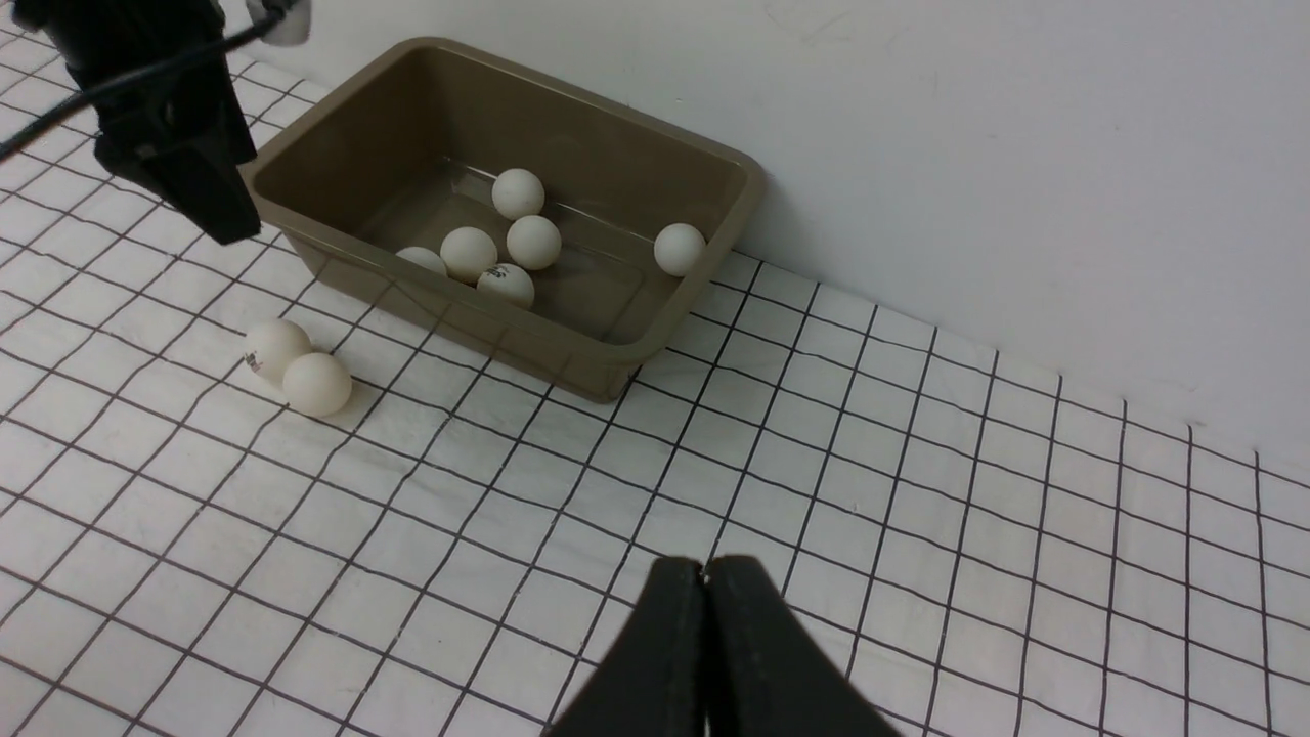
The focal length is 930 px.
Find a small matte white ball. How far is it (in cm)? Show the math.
Location: (534, 242)
Edges: (507, 242), (561, 242)
Apparent size = 561 - 507 = 54 px
True size ≈ 3.9 cm
Depth = focal length * true size / apparent size = 930 * 3.9 / 54 = 67.2 cm
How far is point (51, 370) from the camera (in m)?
0.60
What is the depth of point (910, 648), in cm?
54.5
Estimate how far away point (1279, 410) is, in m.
0.64
